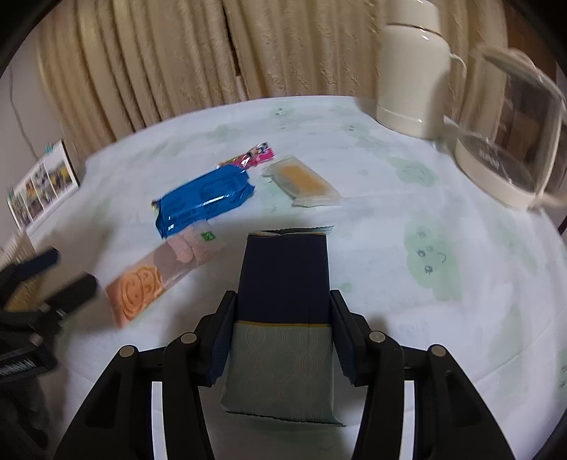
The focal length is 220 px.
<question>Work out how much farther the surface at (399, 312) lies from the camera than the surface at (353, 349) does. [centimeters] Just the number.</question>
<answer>4.4</answer>
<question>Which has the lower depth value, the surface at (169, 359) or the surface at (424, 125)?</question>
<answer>surface at (169, 359)</answer>
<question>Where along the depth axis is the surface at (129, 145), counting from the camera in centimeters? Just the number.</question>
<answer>37.1</answer>
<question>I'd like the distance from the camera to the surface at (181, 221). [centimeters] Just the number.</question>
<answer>17.5</answer>
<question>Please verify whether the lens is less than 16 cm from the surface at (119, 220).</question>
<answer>no</answer>
